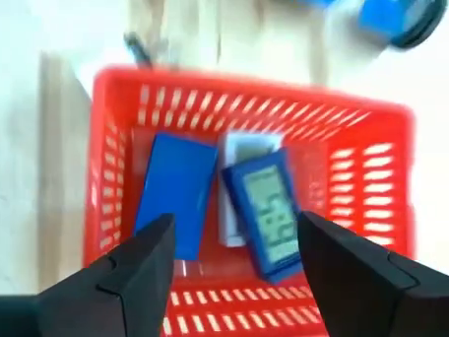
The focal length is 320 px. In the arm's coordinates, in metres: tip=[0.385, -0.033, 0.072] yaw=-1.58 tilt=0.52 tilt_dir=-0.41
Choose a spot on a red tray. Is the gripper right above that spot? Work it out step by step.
Red tray: pixel (254, 94)
Spot straight below the gripper: (207, 223)
Offset right in the image ≈ 0.012 m
Offset up in the image ≈ 0.058 m
Image right, in the arm's axes = (cos(yaw), sin(yaw)) = (cos(-1.58), sin(-1.58)) = (-0.009, -1.000)
Image up, in the arm's axes = (-sin(yaw), cos(yaw)) = (1.000, -0.009)
Move = offset right × image right + offset up × image up = 0.012 × (-0.009, -1.000) + 0.058 × (1.000, -0.009) = (0.058, -0.013) m
Goal = tip + move = (0.385, -0.033) + (0.058, -0.013) = (0.443, -0.046) m
Distance to move = √(0.058² + (-0.013)²) = 0.059 m
Lined up (within 0.02 m)? 0.059 ≥ 0.02, so no
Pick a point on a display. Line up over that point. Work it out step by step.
Display: pixel (266, 212)
Spot straight below the gripper: (207, 223)
Offset right in the image ≈ 0.028 m
Offset up in the image ≈ 0.005 m
Image right, in the arm's axes = (cos(yaw), sin(yaw)) = (cos(-1.58), sin(-1.58)) = (-0.009, -1.000)
Image up, in the arm's axes = (-sin(yaw), cos(yaw)) = (1.000, -0.009)
Move = offset right × image right + offset up × image up = 0.028 × (-0.009, -1.000) + 0.005 × (1.000, -0.009) = (0.005, -0.028) m
Goal = tip + move = (0.385, -0.033) + (0.005, -0.028) = (0.390, -0.061) m
Distance to move = √(0.005² + (-0.028)²) = 0.028 m
Lined up already (within 0.02 m)? 0.028 ≥ 0.02, so no
